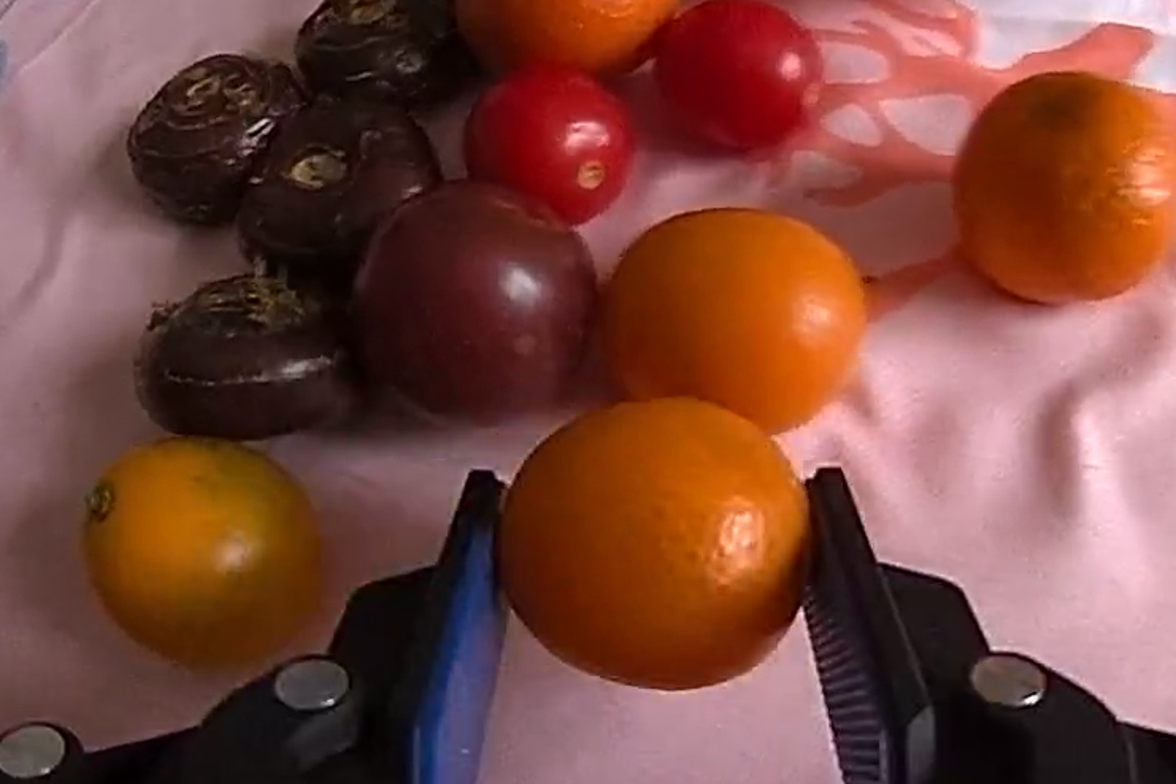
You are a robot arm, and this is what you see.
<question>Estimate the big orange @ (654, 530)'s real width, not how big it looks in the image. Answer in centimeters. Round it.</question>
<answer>Around 3cm</answer>
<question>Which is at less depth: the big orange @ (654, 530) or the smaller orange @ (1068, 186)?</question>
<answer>The big orange</answer>
